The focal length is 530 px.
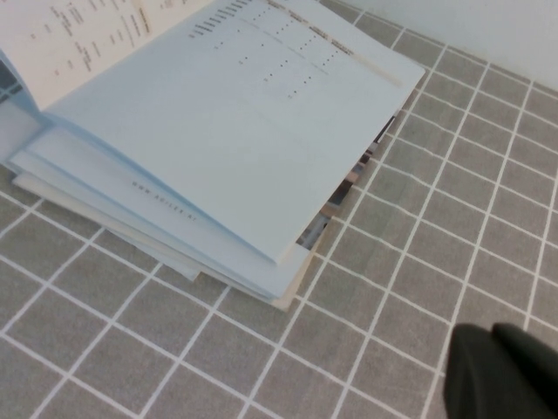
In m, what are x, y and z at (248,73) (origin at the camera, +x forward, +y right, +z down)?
(0.444, -0.024, -0.123)

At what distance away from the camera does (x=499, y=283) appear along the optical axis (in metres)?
0.39

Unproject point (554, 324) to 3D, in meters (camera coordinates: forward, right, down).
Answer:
(0.379, 0.197, 0.073)

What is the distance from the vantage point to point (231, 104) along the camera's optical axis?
42.0 cm

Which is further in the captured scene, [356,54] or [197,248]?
[356,54]

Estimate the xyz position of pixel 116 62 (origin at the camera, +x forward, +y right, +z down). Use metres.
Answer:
(0.426, -0.129, -0.127)

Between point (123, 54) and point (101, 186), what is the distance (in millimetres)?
133

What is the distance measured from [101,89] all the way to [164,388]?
0.758 ft

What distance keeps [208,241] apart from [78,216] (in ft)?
0.29

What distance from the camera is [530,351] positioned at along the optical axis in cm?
10.0

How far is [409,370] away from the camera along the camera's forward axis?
0.34 m

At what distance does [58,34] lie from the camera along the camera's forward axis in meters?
0.39

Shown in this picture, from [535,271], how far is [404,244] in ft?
0.34

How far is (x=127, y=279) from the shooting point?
336mm

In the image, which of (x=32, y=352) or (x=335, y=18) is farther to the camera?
(x=335, y=18)

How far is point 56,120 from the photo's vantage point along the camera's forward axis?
38.4cm

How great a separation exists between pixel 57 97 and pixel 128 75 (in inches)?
2.26

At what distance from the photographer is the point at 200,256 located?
0.34 meters

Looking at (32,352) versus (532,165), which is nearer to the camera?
(32,352)

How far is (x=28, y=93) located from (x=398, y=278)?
0.29 m

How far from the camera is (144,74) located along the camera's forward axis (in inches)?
16.60
